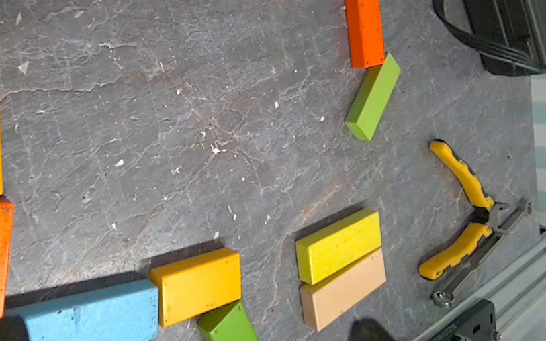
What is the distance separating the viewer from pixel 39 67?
0.216 meters

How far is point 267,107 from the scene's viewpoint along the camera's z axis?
1.098ft

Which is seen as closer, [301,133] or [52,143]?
[52,143]

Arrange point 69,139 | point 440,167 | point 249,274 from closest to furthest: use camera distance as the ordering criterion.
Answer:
point 69,139
point 249,274
point 440,167

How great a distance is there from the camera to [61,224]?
0.776 feet

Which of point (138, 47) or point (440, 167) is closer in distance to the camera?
point (138, 47)

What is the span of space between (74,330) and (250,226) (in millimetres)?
138

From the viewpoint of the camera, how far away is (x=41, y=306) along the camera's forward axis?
0.227m

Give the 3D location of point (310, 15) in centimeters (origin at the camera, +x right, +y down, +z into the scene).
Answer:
(2.9, -11.7, 35.7)

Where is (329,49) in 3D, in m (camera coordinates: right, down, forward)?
(0.044, -0.095, 0.377)

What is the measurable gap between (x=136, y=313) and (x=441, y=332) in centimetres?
37.2

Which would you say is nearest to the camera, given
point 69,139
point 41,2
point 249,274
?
point 41,2

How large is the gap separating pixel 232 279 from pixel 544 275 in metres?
0.562

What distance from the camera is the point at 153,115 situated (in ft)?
0.883

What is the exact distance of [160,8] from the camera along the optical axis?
26.3 centimetres

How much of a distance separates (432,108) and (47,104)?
0.391 m

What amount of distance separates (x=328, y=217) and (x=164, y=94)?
0.181 meters

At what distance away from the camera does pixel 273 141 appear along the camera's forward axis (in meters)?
0.342

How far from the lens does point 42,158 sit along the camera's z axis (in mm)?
225

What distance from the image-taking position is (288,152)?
1.163 feet

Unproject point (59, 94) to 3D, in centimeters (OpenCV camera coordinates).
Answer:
(-11.6, -3.8, 22.6)

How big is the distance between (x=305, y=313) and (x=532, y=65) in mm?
342

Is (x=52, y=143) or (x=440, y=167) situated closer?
(x=52, y=143)
